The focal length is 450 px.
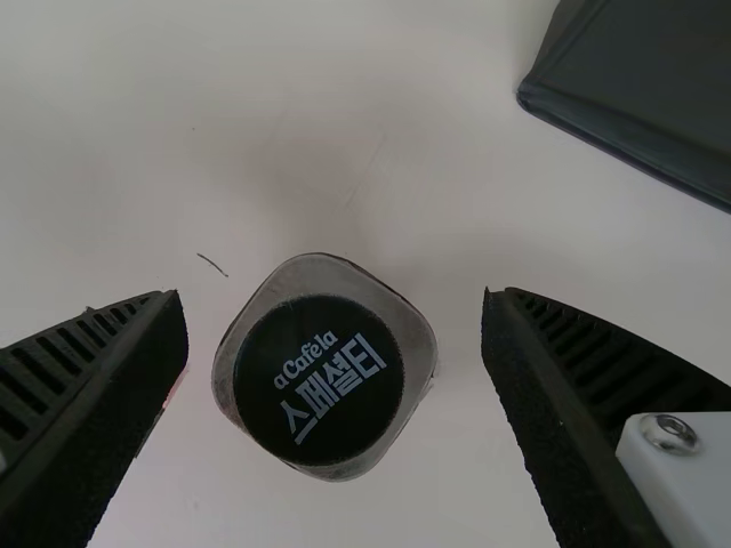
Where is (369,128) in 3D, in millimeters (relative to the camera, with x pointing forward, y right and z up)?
(281, 2, 91)

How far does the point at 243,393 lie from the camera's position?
10.0 cm

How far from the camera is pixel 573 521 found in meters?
0.069

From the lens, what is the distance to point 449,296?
0.270m

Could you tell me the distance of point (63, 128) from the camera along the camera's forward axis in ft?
0.881

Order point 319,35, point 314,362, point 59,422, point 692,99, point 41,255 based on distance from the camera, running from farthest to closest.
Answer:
point 319,35 > point 41,255 > point 692,99 > point 314,362 > point 59,422

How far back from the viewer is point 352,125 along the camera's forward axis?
28.0 centimetres

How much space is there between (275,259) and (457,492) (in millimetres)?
171

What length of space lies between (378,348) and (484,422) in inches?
7.30

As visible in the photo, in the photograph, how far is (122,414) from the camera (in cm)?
8.4

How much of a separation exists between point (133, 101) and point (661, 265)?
0.347 m

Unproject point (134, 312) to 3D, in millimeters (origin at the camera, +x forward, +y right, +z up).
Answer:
(103, -53, -9)

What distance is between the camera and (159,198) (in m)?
0.266

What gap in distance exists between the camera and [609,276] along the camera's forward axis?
27.9 centimetres

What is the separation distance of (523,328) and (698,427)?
3.7 centimetres

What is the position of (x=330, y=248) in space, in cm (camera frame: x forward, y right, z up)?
(27.0, -2.1, 1.5)

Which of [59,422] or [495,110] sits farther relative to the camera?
[495,110]

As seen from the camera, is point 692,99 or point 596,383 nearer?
point 596,383

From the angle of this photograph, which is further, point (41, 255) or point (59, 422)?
point (41, 255)

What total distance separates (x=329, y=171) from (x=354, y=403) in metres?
0.198

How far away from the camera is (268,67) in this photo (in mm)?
282

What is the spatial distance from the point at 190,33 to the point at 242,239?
0.453ft

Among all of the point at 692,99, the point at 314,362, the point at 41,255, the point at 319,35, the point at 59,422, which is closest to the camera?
the point at 59,422
